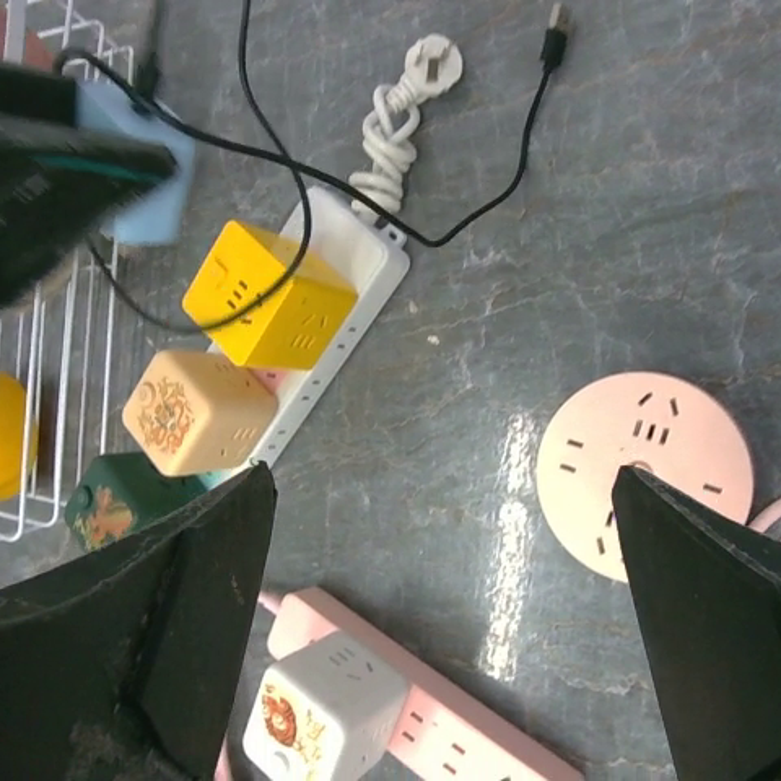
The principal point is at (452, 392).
State the position of the plug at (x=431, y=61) relative to the fingertips of the gripper as x, y, z values in cm, with the camera axes being x forward, y right, z up.
Answer: (21.1, -1.0, 20.9)
How would the fingertips need to move, in cm along the camera axes x forward, y right, z up, to reach the white adapter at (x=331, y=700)? Give x, y, z.
Answer: (15.6, -5.7, -12.8)
To reach the long pink power strip, what x, y, z offset in cm should be added to the fingertip position? Axes are the camera's: x forward, y right, z up.
Answer: (18.9, 0.0, -16.5)
Using the camera's axis convention (x forward, y right, z up), give the vector in cm that goes from the gripper's fingertips to the round pink socket disc.
Answer: (14.8, 9.6, 0.7)
